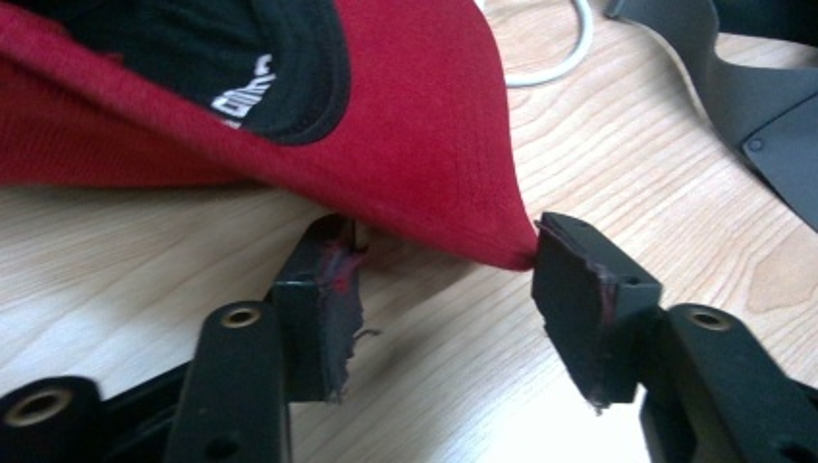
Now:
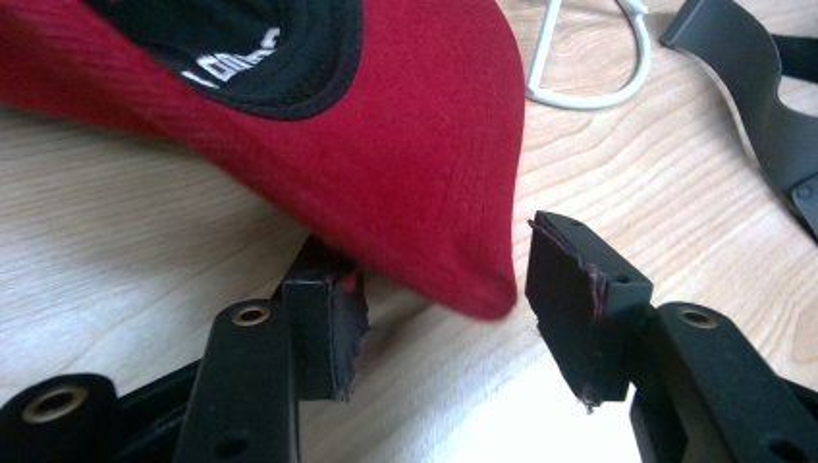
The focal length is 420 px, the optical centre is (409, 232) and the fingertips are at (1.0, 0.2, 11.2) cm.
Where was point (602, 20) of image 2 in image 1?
[542, 1]
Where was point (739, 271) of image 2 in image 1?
[689, 227]
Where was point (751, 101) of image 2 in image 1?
[696, 61]
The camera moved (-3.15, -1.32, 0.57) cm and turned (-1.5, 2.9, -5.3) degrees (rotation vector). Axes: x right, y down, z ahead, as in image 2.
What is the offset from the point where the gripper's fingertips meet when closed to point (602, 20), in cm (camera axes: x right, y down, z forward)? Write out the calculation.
Same point in image 1: (542, 1)
Lens distortion: small
Without the rotation = (542, 1) rotated by (1.5, -2.9, 5.3) degrees = (542, 3)
Shift in x = 542 − 602 = -60 px
Pixels from centre = 542 − 409 = 133 px
Depth = (focal length × move right − pixels from centre × move ahead) / shift = (420 × (-3.15) − 133 × 0.57) / (-60) = (-1323 − 75.81) / (-60) = -1398.81 / (-60) = 23.3 cm
Right of the camera ≈ 10.9 cm
Down from the camera ≈ -11.9 cm
From the fingertips = (right, down, depth) − fingertips = (10.9, -11.9, 23.3) − (1.0, 0.2, 11.2) = (9.9, -12.1, 12.1) cm
Is that point where the fingertips would close? no
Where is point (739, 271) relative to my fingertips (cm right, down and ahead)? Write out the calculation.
Same point in image 1: (689, 227)
Lens distortion: small
Without the rotation = (689, 227) rotated by (1.5, -2.9, 5.3) degrees = (659, 240)
Shift in x = 659 − 739 = -80 px
Pixels from centre = 659 − 409 = 250 px
Depth = (focal length × move right − pixels from centre × move ahead) / shift = (420 × (-3.15) − 250 × 0.57) / (-80) = (-1323 − 142.5) / (-80) = -1465.5 / (-80) = 18.3 cm
Right of the camera ≈ 14.6 cm
Down from the camera ≈ 1.7 cm
From the fingertips = (right, down, depth) − fingertips = (14.6, 1.7, 18.3) − (1.0, 0.2, 11.2) = (13.6, 1.5, 7.1) cm
Is that point where the fingertips would close? no
